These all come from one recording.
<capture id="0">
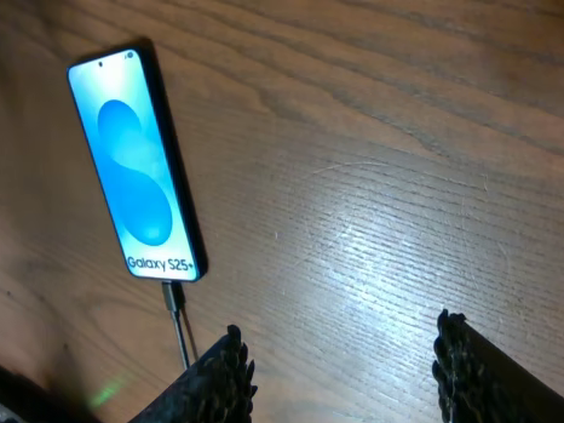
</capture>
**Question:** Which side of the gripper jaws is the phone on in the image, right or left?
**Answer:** Left.

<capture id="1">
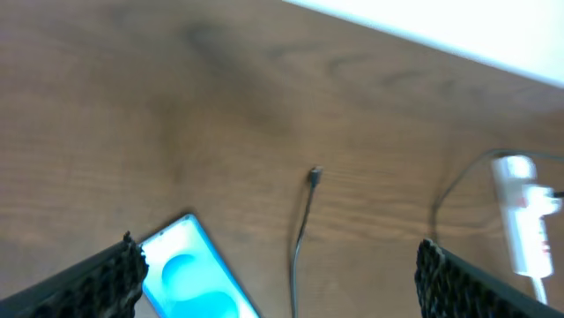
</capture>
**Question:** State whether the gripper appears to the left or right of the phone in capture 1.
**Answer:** Right.

